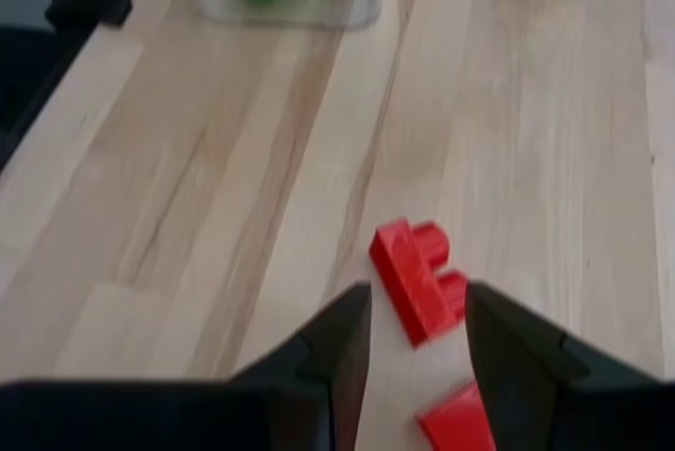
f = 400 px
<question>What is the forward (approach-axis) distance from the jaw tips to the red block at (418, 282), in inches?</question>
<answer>3.5 inches ahead.</answer>
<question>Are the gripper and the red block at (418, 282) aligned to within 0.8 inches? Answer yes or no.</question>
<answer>No</answer>
